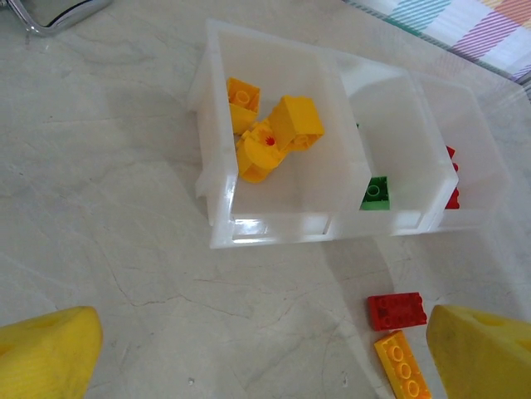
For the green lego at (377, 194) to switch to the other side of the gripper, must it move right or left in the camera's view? Left
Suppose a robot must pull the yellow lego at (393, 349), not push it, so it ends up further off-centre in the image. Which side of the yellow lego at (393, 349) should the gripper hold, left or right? Right
